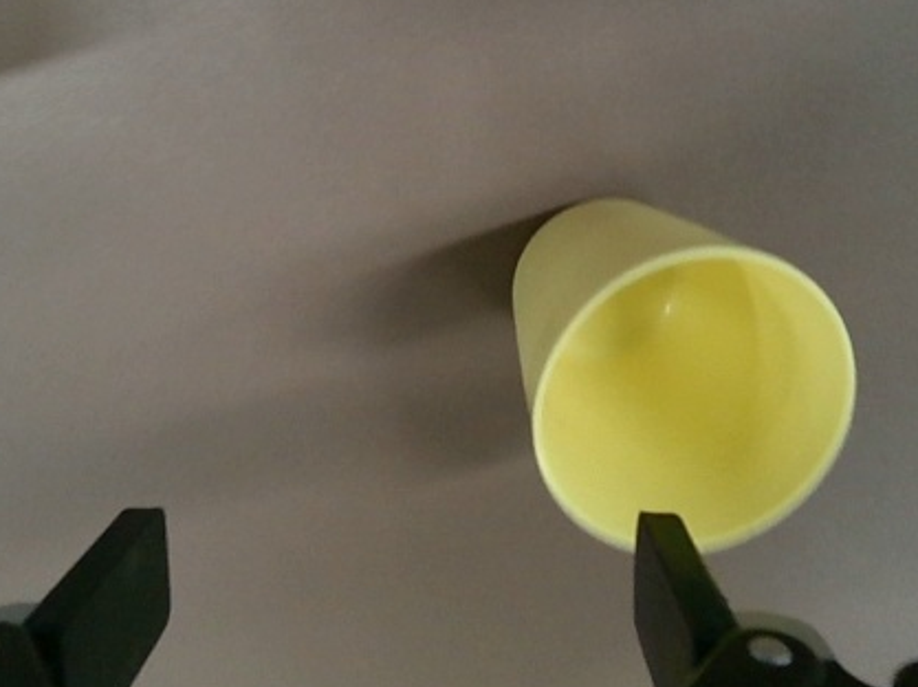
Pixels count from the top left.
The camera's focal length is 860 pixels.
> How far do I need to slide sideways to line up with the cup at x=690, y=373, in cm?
right: 7.9 cm
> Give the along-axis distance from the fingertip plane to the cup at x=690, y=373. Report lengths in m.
about 0.087 m
